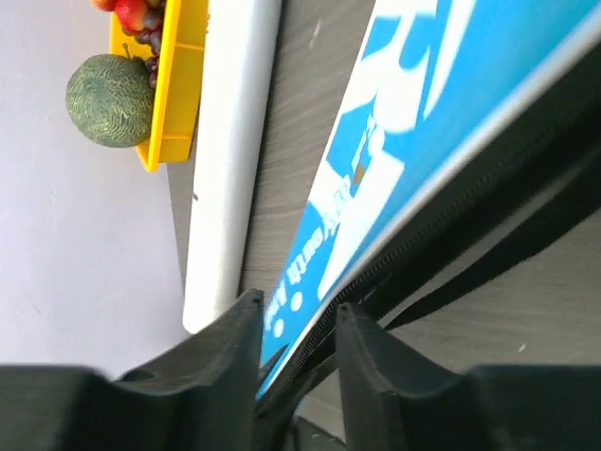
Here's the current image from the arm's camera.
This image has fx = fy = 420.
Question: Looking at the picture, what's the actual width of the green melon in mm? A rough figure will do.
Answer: Approx. 103 millimeters

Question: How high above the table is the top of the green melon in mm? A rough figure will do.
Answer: Approx. 144 millimeters

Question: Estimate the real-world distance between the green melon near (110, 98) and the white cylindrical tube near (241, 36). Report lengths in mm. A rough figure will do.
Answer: Approx. 240 millimeters

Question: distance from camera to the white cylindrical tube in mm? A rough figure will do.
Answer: Approx. 360 millimeters

